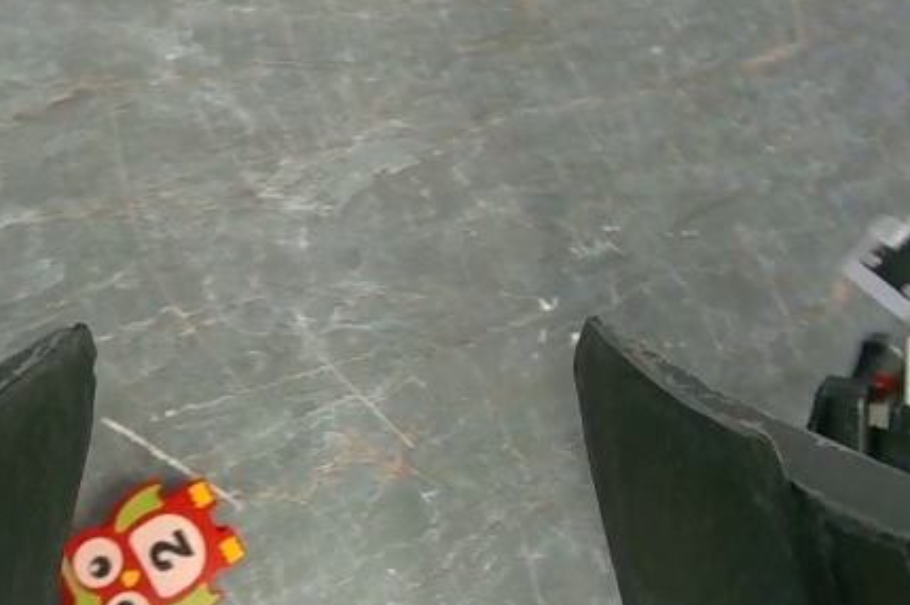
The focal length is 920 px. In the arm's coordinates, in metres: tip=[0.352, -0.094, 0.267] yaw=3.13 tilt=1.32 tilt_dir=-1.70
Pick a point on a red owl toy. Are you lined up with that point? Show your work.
Red owl toy: at (144, 563)
Where the gripper would land if it went straight down: (86, 519)
Gap right in the picture ≈ 0.021 m
Gap up in the picture ≈ -0.017 m
Picture right, in the arm's axes = (cos(yaw), sin(yaw)) = (cos(3.13), sin(3.13)) = (-1.000, 0.012)
Picture up, in the arm's axes = (-sin(yaw), cos(yaw)) = (-0.012, -1.000)
Move = gap right × picture right + gap up × picture up = 0.021 × (-1.000, 0.012) + (-0.017) × (-0.012, -1.000) = (-0.021, 0.017) m
Goal = tip + move = (0.352, -0.094) + (-0.021, 0.017) = (0.331, -0.077) m
Length of the move = √((-0.021)² + 0.017²) = 0.027 m
Lined up (within 0.02 m)? 0.027 ≥ 0.02, so no
